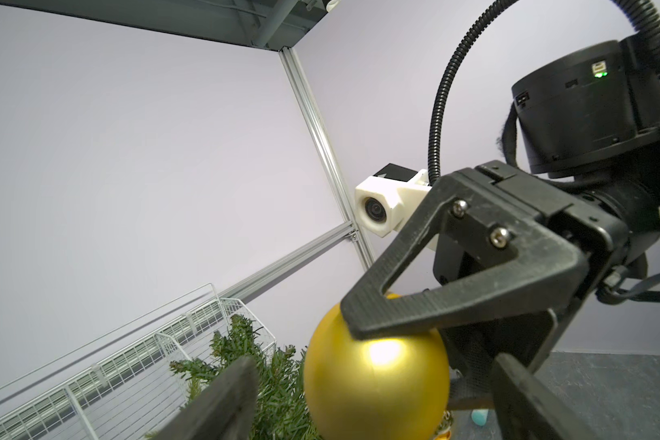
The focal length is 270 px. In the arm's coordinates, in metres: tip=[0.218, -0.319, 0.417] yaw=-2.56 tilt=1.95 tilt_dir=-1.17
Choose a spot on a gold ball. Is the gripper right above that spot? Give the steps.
Gold ball: at (374, 385)
Going straight down, the gripper lands at: (368, 371)
Gap right in the image ≈ 0.001 m
Gap up in the image ≈ -0.003 m
Image right, in the arm's axes = (cos(yaw), sin(yaw)) = (cos(-2.56), sin(-2.56)) = (-0.836, -0.549)
Image up, in the arm's axes = (-sin(yaw), cos(yaw)) = (0.549, -0.836)
Move = gap right * image right + gap up * image up = 0.001 * (-0.836, -0.549) + (-0.003) * (0.549, -0.836) = (-0.002, 0.002) m
Target = tip + move = (0.218, -0.319) + (-0.002, 0.002) = (0.216, -0.317) m
Length of the move = sqrt((-0.002)^2 + 0.002^2) = 0.003 m
Lined up (within 0.02 m)? 0.003 < 0.02, so yes
